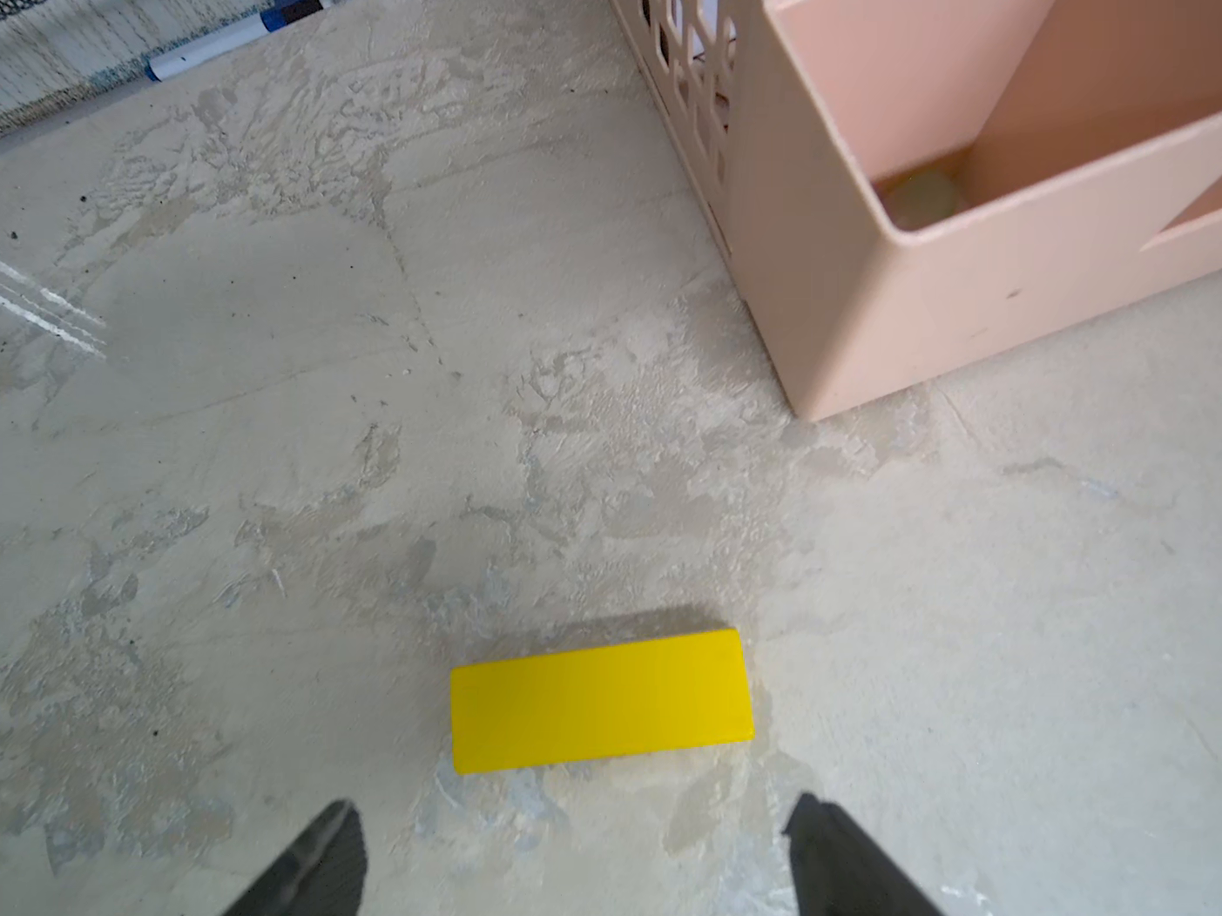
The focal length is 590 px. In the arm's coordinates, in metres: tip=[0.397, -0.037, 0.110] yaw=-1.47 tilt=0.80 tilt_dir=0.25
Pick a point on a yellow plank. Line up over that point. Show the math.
Yellow plank: pixel (658, 695)
Going straight down, the gripper lands at: (644, 774)
Error right in the picture ≈ 0.006 m
Error up in the picture ≈ 0.022 m
Picture right, in the arm's axes = (cos(yaw), sin(yaw)) = (cos(-1.47), sin(-1.47)) = (0.101, -0.995)
Picture up, in the arm's axes = (-sin(yaw), cos(yaw)) = (0.995, 0.101)
Move = error right · picture right + error up · picture up = 0.006 · (0.101, -0.995) + 0.022 · (0.995, 0.101) = (0.022, -0.004) m
New position = tip + move = (0.397, -0.037) + (0.022, -0.004) = (0.419, -0.041) m
Length of the move = √(0.022² + (-0.004)²) = 0.022 m
Lined up before the move (within 0.02 m)? 0.022 ≥ 0.02, so no
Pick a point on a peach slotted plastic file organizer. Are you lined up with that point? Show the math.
Peach slotted plastic file organizer: pixel (1130, 82)
Going straight down, the gripper lands at: (644, 774)
Error right in the picture ≈ 0.127 m
Error up in the picture ≈ 0.149 m
Picture right, in the arm's axes = (cos(yaw), sin(yaw)) = (cos(-1.47), sin(-1.47)) = (0.101, -0.995)
Picture up, in the arm's axes = (-sin(yaw), cos(yaw)) = (0.995, 0.101)
Move = error right · picture right + error up · picture up = 0.127 · (0.101, -0.995) + 0.149 · (0.995, 0.101) = (0.161, -0.111) m
New position = tip + move = (0.397, -0.037) + (0.161, -0.111) = (0.558, -0.148) m
Length of the move = √(0.161² + (-0.111)²) = 0.196 m
Lined up (within 0.02 m)? 0.196 ≥ 0.02, so no
